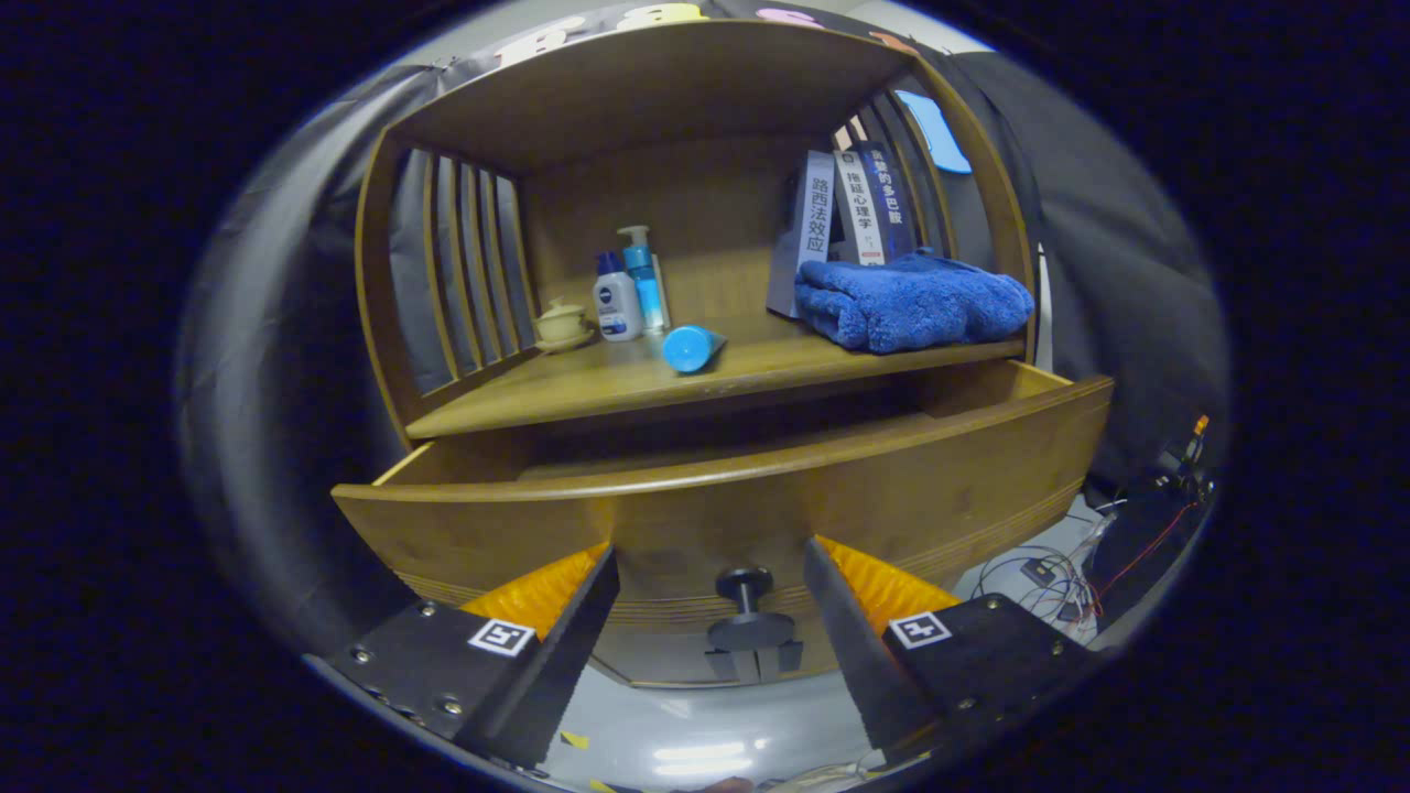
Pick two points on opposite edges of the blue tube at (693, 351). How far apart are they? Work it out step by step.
Physical span ≈ 3.7 cm
Edge pixels: (665, 339), (715, 361)
Span in the image = sqrt((715 - 665)^2 + (361 - 339)^2) = 55 px
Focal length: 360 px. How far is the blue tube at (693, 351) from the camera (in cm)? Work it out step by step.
Distance from the camera = focal length * physical span / span in the image = 360 * 3.7 / 55 = 24.2 cm
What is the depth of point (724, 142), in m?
0.418
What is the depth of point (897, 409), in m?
0.404
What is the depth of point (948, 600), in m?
0.076
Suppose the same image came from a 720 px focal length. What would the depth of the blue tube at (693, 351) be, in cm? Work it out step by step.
Distance from the camera = focal length * physical span / span in the image = 720 * 3.7 / 55 = 48.4 cm
